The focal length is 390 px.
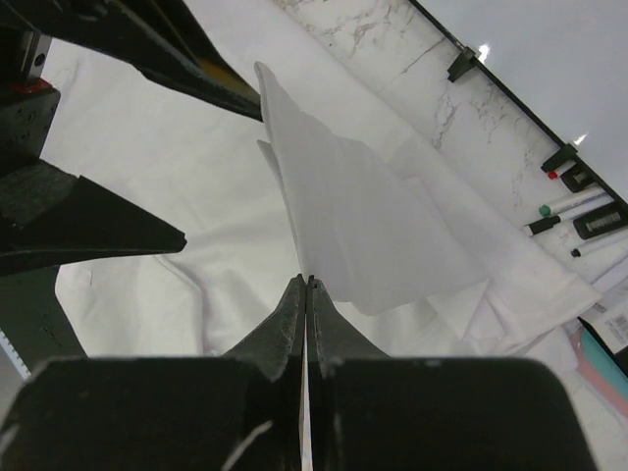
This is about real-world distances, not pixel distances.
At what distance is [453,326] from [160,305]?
33.3cm

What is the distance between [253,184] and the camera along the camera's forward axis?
456 millimetres

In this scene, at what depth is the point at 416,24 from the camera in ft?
1.479

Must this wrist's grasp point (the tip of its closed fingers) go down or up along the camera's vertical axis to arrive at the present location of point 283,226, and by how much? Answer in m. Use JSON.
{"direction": "up", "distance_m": 0.033}

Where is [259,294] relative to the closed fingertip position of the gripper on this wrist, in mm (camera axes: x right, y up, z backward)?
(-59, -47, -294)

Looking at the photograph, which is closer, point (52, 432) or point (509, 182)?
point (52, 432)

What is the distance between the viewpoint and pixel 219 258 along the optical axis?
45.4cm

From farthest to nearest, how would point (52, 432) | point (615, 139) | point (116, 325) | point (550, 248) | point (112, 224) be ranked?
point (116, 325) > point (550, 248) > point (615, 139) > point (112, 224) > point (52, 432)

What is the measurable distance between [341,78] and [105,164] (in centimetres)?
31.6

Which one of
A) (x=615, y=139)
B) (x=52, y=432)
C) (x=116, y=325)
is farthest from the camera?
(x=116, y=325)

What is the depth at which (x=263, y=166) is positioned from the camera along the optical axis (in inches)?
17.95

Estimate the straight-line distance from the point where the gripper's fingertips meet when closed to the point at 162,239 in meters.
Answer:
0.087

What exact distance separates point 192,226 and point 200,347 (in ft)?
0.469

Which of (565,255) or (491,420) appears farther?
(565,255)

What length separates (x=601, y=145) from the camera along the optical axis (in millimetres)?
375

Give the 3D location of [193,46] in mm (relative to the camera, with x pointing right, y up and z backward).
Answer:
(-45, 73, -146)

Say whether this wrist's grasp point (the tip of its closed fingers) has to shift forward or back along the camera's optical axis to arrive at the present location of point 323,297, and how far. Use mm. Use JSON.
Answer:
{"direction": "back", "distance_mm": 27}

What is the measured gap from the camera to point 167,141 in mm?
478

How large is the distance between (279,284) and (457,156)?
24.8 centimetres

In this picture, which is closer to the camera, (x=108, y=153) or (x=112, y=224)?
(x=112, y=224)

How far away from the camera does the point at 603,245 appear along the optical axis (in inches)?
15.74

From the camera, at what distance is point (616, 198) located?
15.07 inches

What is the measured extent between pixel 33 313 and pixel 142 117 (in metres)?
0.284

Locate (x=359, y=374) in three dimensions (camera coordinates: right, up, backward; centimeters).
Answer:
(0.4, -1.2, -3.3)

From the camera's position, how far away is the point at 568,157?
38.6 cm

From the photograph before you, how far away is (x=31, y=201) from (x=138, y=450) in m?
0.171

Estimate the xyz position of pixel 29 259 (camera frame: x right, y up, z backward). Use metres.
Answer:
(-0.113, -0.009, -0.152)
